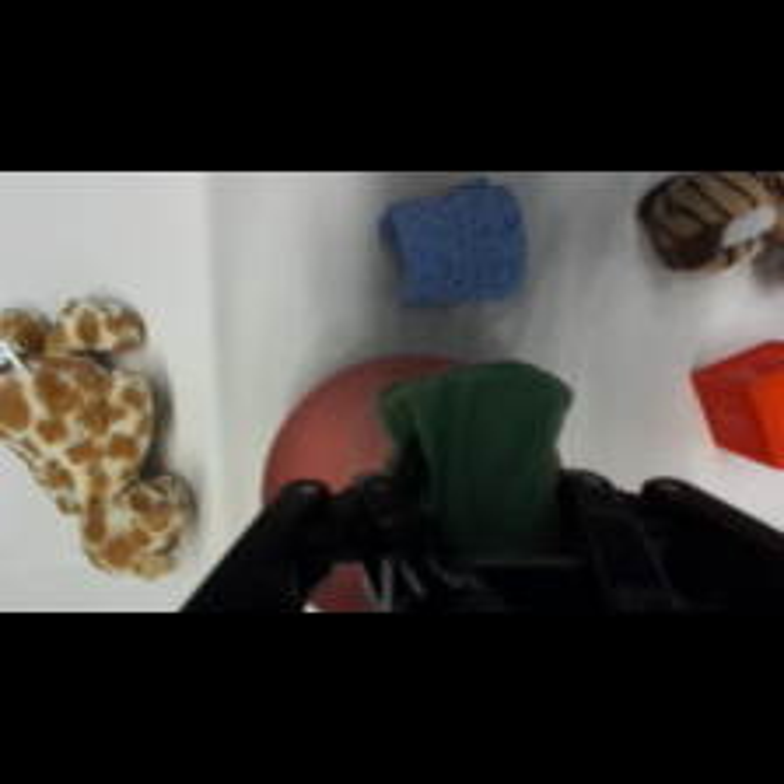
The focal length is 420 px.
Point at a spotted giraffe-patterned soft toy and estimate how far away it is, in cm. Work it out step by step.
Location: (82, 432)
Endpoints: (56, 323), (123, 573)
Size in pixels = sqrt((123 - 56)^2 + (573 - 323)^2) = 259 px
Real size: about 16.1 cm
Distance from the camera = focal length * real size / size in pixels = 420 * 16.1 / 259 = 26.1 cm
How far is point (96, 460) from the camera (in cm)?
25.8
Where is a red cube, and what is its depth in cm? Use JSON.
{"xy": [740, 397], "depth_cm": 24.8}
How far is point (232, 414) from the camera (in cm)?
29.8
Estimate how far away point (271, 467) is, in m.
0.256
